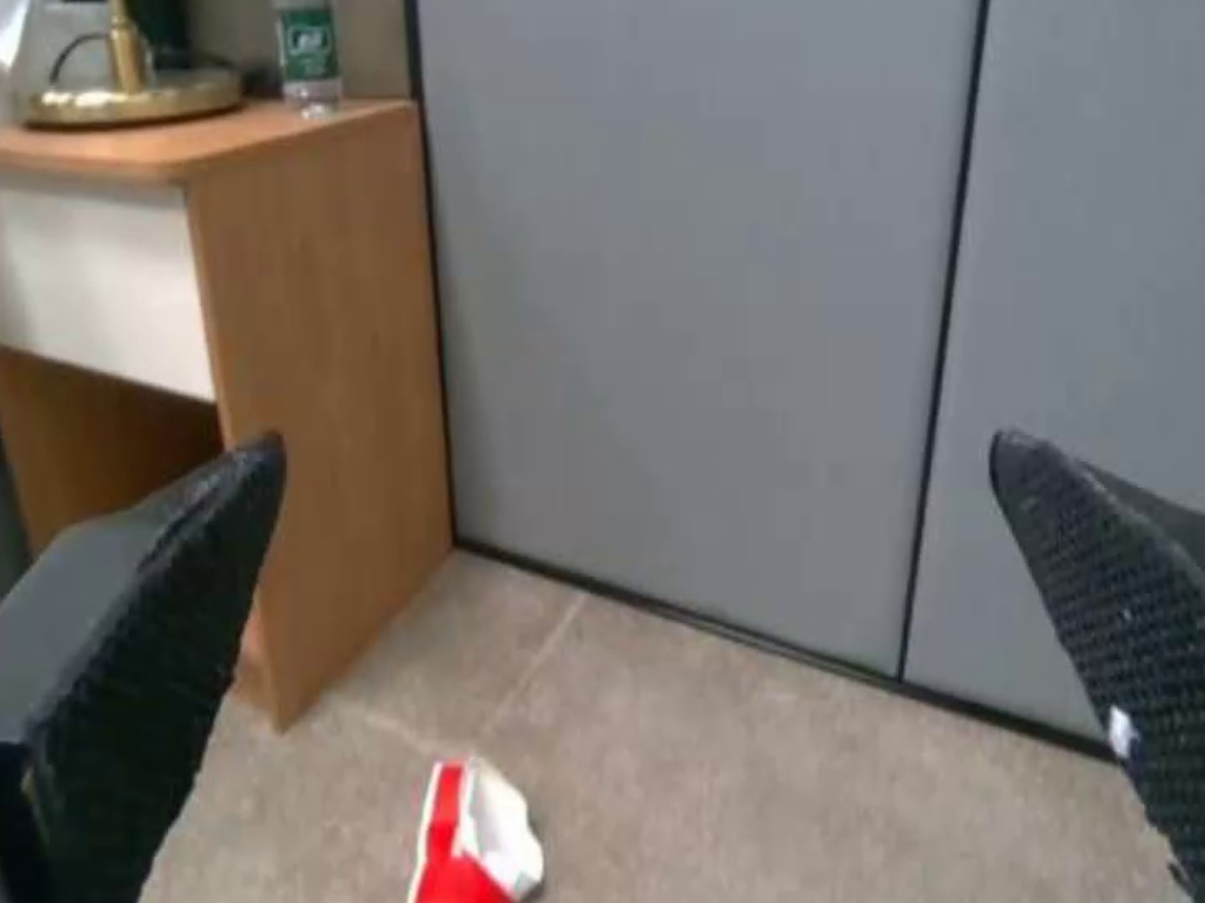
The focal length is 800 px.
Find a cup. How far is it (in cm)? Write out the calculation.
Location: (473, 859)
Endpoints: (417, 858), (542, 878)
Apparent size = sqrt((542 - 417)^2 + (878 - 858)^2) = 127 px
True size ≈ 10.9 cm
Depth = focal length * true size / apparent size = 800 * 10.9 / 127 = 68.7 cm
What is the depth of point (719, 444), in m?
0.81
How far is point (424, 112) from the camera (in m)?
0.85
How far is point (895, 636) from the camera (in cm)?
78.3
